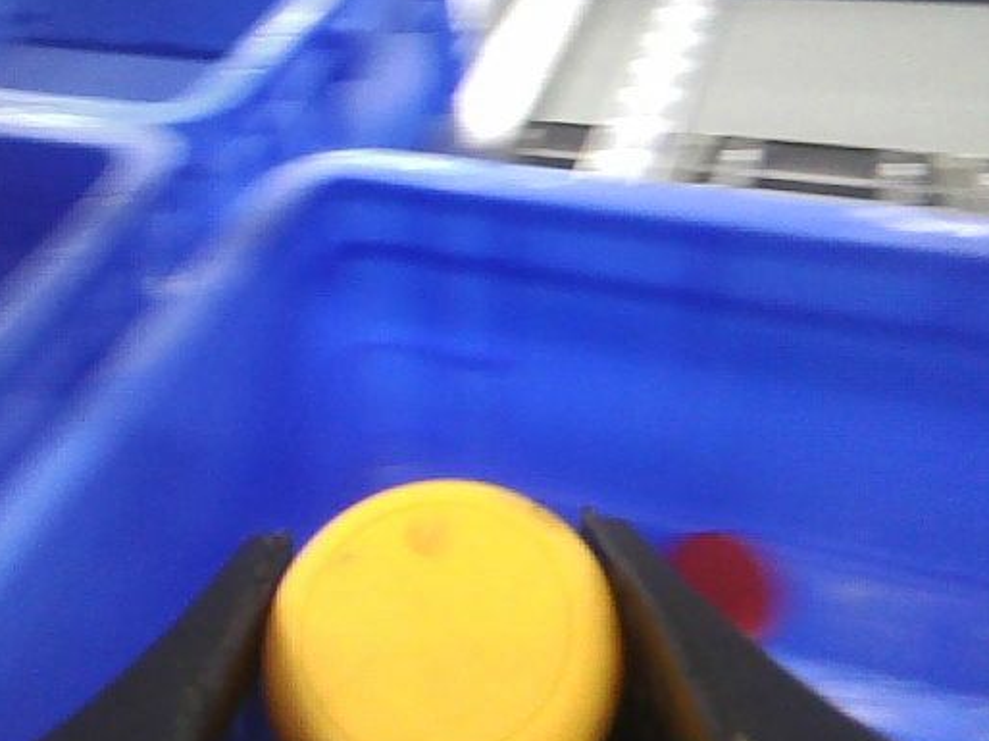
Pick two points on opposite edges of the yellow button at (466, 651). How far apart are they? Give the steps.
Actual span ≈ 3.5 cm
Endpoints: (266, 651), (620, 651)
Span in the image = 620 - 266 = 354 px
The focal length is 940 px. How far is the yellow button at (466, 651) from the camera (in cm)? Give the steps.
Depth = focal length * actual span / span in the image = 940 * 3.5 / 354 = 9.3 cm
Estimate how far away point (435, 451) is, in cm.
41.2
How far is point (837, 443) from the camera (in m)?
0.330
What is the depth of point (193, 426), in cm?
28.3
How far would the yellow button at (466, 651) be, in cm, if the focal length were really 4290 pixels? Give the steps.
Depth = focal length * actual span / span in the image = 4290 * 3.5 / 354 = 42.4 cm
